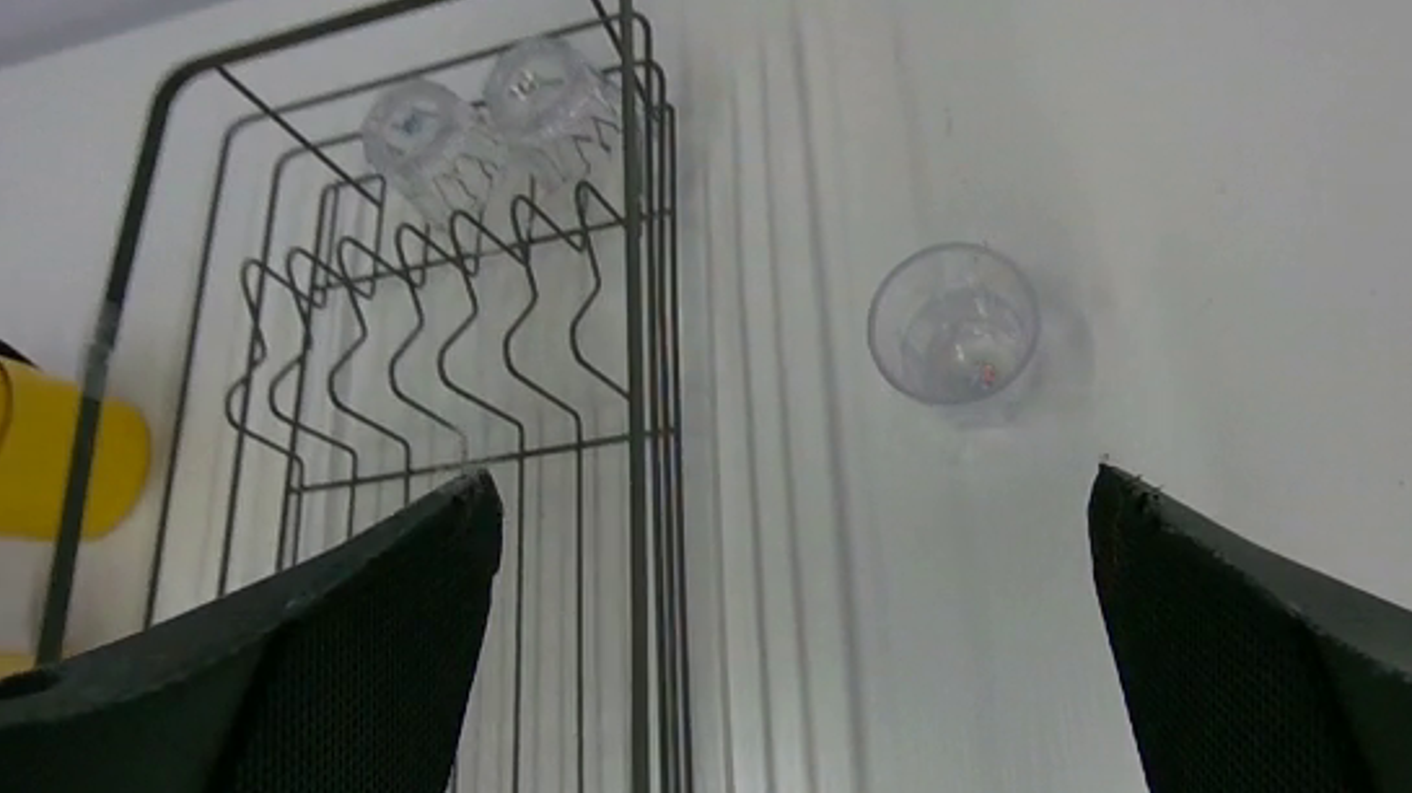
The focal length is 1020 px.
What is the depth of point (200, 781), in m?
0.075
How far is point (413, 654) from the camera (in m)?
0.115
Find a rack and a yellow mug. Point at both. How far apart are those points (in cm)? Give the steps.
Rack: pixel (374, 351), depth ≈ 52.9 cm
Yellow mug: pixel (27, 408), depth ≈ 48.9 cm
Gap in the image plane ≈ 15.6 cm
Depth gap = 52.9 − 48.9 = 4.0 cm
Distance = √(gap in the image plane² + depth gap²) = √(15.6² + 4.0²) = 16.1 cm
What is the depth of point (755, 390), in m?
0.461
